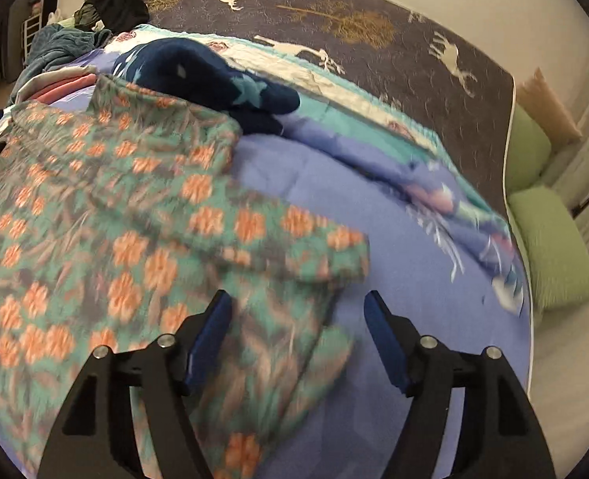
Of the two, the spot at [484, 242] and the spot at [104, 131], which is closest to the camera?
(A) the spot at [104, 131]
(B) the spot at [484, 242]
A
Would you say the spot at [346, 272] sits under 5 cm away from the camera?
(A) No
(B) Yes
A
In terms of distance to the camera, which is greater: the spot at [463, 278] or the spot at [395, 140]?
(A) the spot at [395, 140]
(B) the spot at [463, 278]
A
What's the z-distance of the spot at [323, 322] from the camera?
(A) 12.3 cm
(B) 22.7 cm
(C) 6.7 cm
A
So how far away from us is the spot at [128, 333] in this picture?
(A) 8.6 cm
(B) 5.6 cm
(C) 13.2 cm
A
